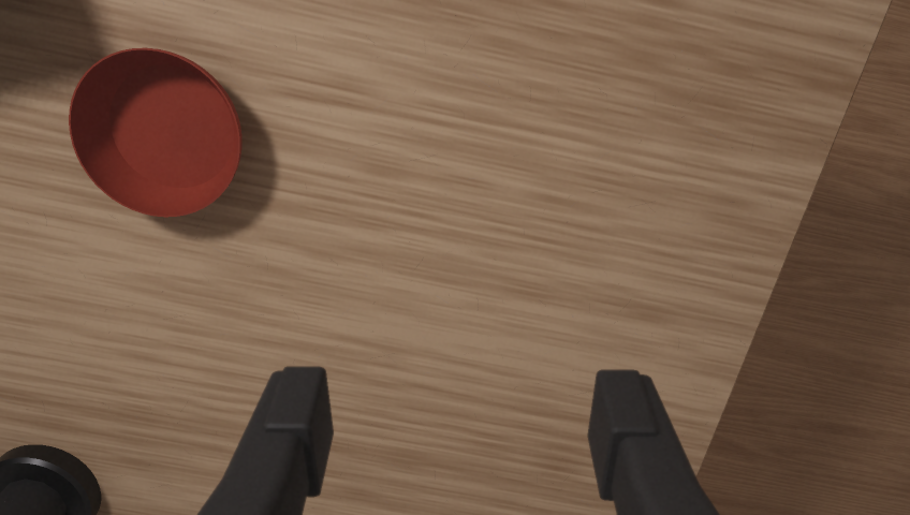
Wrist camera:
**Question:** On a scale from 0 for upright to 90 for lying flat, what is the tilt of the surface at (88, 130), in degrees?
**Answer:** 22°

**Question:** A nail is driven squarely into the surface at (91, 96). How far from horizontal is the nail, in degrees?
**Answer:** 22°

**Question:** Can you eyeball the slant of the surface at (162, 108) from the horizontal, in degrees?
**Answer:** 0°

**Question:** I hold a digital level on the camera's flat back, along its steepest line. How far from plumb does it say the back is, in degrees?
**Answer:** 70°

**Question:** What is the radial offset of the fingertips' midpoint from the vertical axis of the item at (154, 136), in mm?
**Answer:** 191 mm

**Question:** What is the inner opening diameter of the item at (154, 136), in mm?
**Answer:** 106 mm

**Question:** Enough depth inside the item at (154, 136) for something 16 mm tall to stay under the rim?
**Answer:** yes

